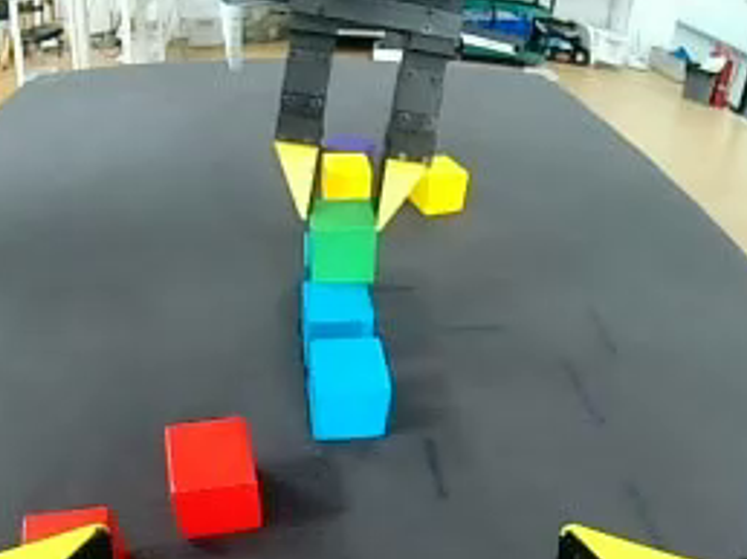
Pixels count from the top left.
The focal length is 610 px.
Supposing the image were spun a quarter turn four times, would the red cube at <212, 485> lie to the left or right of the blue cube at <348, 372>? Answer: left
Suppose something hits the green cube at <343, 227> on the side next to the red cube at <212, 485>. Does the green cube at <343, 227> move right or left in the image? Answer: right
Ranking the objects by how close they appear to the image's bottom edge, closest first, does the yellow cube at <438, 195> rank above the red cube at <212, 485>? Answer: no
